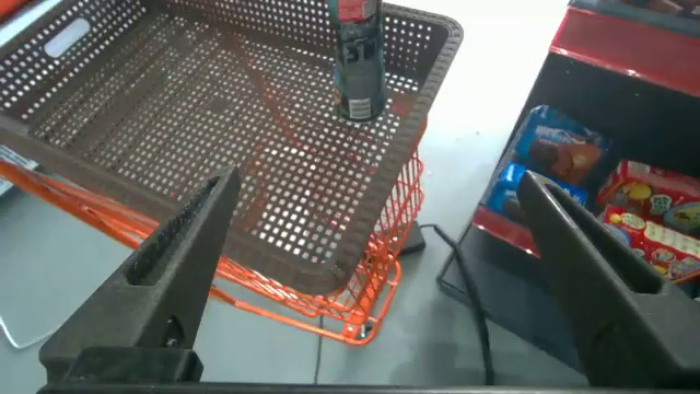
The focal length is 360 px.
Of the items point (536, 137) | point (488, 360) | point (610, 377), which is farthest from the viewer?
point (488, 360)

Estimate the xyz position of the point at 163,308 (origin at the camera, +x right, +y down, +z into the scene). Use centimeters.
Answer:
(-4.0, 2.2, 7.6)

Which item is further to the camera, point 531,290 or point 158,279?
point 531,290

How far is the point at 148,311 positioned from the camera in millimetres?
72

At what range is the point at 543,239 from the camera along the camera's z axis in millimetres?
112

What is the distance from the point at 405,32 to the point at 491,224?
34.3 cm

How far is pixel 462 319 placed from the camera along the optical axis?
85.9cm

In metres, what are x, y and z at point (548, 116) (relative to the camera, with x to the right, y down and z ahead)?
(0.306, -0.134, 0.555)

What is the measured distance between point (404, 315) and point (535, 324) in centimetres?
28.9

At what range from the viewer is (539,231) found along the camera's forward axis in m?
0.12

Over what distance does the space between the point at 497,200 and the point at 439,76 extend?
270mm

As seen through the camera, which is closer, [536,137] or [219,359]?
[536,137]

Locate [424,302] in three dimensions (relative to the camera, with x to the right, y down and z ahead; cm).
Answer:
(18.2, 24.3, 88.4)

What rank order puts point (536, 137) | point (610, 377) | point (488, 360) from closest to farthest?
point (610, 377), point (536, 137), point (488, 360)

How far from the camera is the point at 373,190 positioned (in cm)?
29.2

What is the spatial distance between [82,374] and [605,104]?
0.62 m

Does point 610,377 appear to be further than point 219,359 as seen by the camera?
No

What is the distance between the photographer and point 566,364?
79.8 centimetres

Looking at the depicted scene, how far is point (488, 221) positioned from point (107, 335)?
0.57 meters

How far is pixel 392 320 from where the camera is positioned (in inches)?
34.27

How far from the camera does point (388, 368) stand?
82.2cm

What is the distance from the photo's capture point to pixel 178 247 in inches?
3.49

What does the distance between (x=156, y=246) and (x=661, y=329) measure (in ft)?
0.36
